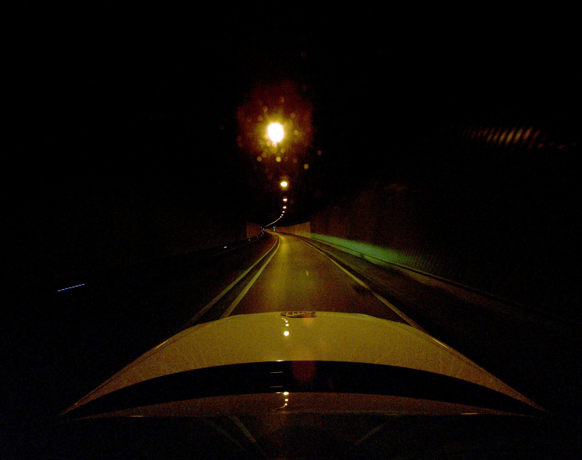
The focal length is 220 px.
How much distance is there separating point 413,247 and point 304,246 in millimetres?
14131

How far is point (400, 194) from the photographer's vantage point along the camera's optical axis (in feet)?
21.9

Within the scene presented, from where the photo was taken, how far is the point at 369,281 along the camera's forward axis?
611 cm

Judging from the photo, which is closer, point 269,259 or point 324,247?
point 269,259

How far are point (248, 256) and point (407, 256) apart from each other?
8824mm

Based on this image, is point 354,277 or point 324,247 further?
point 324,247

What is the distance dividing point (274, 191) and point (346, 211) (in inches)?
306

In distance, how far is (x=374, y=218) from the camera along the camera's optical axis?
347 inches

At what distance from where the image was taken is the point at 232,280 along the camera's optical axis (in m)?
6.59

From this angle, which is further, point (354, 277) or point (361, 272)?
point (361, 272)

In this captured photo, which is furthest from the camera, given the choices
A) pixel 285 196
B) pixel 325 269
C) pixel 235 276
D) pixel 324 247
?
pixel 285 196

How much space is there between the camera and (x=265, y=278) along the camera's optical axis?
22.2ft

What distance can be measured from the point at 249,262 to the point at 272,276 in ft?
12.0

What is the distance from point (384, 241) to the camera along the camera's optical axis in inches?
306

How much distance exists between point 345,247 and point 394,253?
6.71 metres

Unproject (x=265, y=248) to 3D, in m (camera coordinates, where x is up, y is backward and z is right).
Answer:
(-1.62, -17.76, -2.38)

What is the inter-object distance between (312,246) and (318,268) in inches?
433

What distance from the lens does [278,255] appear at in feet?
43.4

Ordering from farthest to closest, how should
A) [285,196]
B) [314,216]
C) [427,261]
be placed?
[314,216], [285,196], [427,261]

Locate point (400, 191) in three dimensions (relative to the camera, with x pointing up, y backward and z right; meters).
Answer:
(1.13, -6.65, 3.21)

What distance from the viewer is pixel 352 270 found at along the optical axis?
7934 millimetres

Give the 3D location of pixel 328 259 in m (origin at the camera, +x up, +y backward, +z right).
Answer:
(-1.50, -10.69, 1.66)

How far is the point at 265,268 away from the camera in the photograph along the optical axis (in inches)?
336
